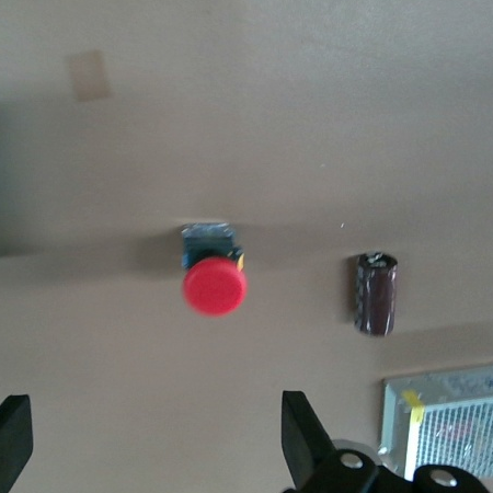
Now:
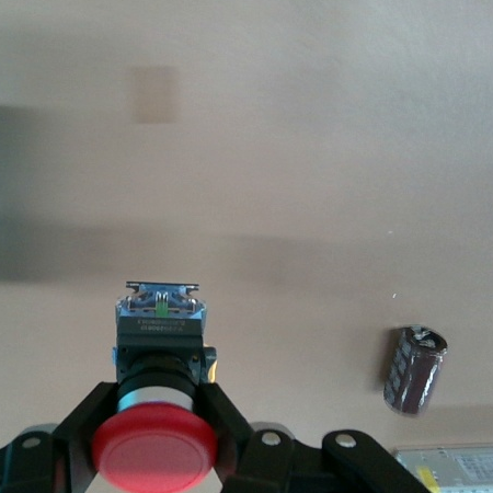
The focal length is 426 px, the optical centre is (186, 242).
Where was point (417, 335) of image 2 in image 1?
[371, 259]
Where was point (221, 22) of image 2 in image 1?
[131, 6]
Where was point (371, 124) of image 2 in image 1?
[281, 70]
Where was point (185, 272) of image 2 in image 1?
[149, 225]
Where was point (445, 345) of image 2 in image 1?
[395, 263]
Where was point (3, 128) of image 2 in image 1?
out of view
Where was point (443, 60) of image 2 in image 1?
[330, 4]
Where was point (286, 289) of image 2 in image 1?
[240, 232]
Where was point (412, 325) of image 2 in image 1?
[367, 252]
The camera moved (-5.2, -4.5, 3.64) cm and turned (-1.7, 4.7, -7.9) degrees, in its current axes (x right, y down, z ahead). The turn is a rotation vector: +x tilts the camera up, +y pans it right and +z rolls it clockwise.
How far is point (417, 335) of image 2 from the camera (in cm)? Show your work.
In image 1: (371, 259)
Lens distortion: small
Corrected for the turn = (371, 259) rotated by (1.7, -4.7, 7.9) degrees = (328, 268)
Shift in x = 328 − 417 = -89 px
Pixels from centre = 328 − 186 = 142 px
Depth = (focal length × move right − pixels from centre × move ahead) ÷ shift = (426 × (-5.2) − 142 × 3.64) ÷ (-89) = (-2215.2 − 516.88) ÷ (-89) = -2732.08 ÷ (-89) = 30.7 cm
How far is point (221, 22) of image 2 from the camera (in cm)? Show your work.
In image 1: (131, 6)
Lens distortion: small
Corrected for the turn = (131, 6) rotated by (1.7, -4.7, 7.9) degrees = (129, -21)
Shift in x = 129 − 221 = -92 px
Pixels from centre = 129 − 186 = -57 px
Depth = (focal length × move right − pixels from centre × move ahead) ÷ shift = (426 × (-5.2) − (-57) × 3.64) ÷ (-92) = (-2215.2 − (-207.48)) ÷ (-92) = -2007.72 ÷ (-92) = 21.8 cm
